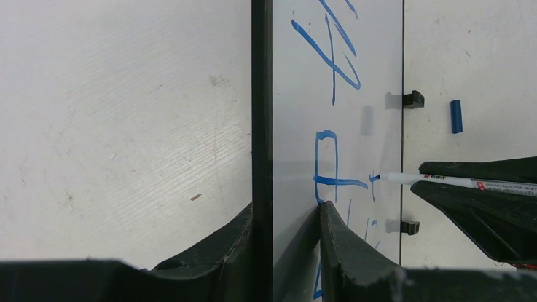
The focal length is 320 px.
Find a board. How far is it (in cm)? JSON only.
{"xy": [338, 41], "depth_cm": 16.7}
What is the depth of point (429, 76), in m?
0.393
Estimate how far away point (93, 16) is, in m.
0.319
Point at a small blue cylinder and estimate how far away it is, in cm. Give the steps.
Position in the image: (456, 108)
Opposite edges: (455, 100), (457, 132)
Size in the image = √((457 - 455)² + (132 - 100)²) = 32 px
Physical size ≈ 4.0 cm
Distance = focal length × physical size / size in the image = 320 × 4.0 / 32 = 40.0 cm
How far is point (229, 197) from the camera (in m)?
0.352
